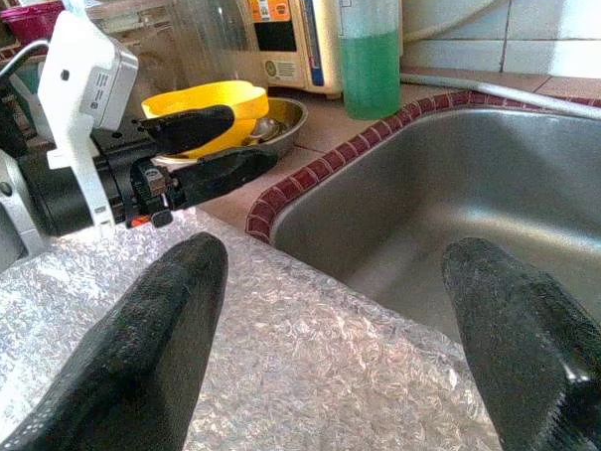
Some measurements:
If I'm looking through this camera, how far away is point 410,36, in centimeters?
52.5 cm.
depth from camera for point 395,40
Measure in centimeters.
38.8 cm.
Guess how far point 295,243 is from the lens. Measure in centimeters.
33.7 cm.
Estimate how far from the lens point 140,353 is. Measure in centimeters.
6.0 cm.
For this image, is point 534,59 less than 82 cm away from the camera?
Yes.
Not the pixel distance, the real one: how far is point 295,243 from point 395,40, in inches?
8.9 in.
